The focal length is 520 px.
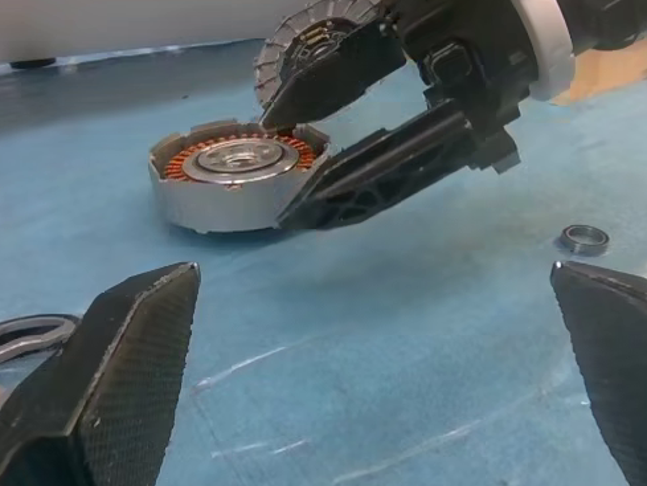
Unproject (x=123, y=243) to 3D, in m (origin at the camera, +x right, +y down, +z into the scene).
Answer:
(-0.097, 0.000, 0.251)

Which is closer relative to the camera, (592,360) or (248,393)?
(592,360)

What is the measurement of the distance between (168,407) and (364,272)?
0.453ft

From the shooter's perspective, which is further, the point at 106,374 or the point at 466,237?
the point at 466,237

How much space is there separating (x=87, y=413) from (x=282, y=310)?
140mm

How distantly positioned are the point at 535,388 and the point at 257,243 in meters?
0.134

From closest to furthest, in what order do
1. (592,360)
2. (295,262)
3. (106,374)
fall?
(106,374)
(592,360)
(295,262)

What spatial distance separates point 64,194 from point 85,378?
27.2cm

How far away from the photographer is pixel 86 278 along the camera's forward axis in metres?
0.227

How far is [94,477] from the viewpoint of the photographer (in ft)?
0.204

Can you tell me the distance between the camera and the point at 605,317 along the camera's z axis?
83 mm

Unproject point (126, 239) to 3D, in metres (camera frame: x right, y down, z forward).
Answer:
(-0.097, -0.002, 0.254)

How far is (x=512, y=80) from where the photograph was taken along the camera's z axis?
0.177m

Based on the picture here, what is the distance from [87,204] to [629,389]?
280mm

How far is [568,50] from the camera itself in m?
0.167

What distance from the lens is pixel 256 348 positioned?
183 mm

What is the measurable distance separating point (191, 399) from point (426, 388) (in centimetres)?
7.4

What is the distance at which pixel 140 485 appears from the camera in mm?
76

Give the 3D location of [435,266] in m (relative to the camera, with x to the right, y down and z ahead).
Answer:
(0.048, 0.010, 0.220)

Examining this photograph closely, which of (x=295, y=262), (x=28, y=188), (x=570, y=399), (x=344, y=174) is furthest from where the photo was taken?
(x=28, y=188)

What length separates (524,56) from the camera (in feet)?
0.564

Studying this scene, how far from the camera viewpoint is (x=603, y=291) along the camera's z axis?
8.3cm

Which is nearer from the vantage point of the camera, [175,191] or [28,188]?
[175,191]
